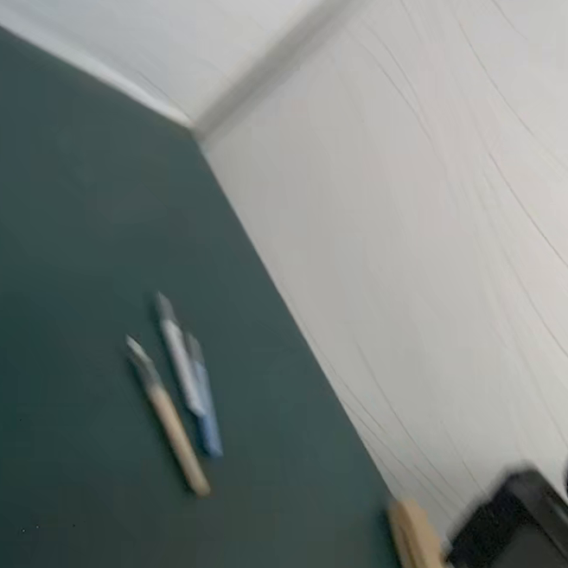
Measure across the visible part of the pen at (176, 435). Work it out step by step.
Actual span ≈ 13.2 cm
Endpoints: (129, 336), (205, 496)
Span in pixels = √((205 − 129)² + (496 − 336)²) = 177 px
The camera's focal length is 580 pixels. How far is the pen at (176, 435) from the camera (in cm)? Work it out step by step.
Depth = focal length × actual span ÷ span in pixels = 580 × 13.2 ÷ 177 = 43.3 cm
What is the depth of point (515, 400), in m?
0.74
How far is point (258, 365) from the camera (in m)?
0.64
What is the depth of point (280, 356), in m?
0.69
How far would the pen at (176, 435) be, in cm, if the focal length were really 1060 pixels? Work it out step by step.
Depth = focal length × actual span ÷ span in pixels = 1060 × 13.2 ÷ 177 = 79.1 cm
